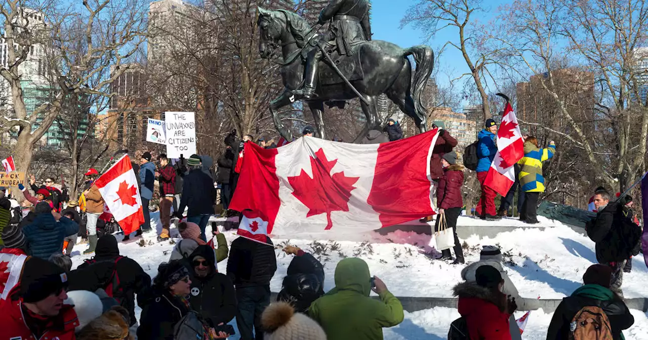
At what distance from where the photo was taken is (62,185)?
1975cm

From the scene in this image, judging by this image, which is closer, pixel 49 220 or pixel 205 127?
pixel 49 220

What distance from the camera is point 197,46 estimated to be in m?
25.3

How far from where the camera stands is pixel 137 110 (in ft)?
112

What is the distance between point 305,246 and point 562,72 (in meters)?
25.7

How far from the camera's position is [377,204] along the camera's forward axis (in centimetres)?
943

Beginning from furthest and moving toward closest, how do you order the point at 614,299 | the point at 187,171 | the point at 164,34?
the point at 164,34 > the point at 187,171 > the point at 614,299

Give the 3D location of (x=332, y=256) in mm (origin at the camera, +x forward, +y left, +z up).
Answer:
(9656, -148, -1450)

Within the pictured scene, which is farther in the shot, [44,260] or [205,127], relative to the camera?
[205,127]

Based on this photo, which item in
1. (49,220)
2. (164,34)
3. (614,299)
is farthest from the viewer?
(164,34)

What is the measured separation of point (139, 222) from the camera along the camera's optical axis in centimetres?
1002

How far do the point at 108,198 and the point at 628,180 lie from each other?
21675 millimetres

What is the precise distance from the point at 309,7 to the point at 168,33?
613cm

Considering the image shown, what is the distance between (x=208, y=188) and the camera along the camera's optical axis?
33.8ft

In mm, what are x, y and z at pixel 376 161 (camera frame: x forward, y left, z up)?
(9602, -870, 139)

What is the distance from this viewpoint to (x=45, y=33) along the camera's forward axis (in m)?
26.2

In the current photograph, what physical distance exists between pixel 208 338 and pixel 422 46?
320 inches

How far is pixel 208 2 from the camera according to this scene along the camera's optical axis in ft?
93.8

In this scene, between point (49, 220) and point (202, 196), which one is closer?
point (49, 220)

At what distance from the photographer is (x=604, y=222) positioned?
21.7ft

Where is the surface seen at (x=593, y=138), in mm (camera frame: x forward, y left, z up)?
(29422, -13719, 1610)

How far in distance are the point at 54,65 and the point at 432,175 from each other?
70.2 feet

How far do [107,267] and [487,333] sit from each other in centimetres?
293
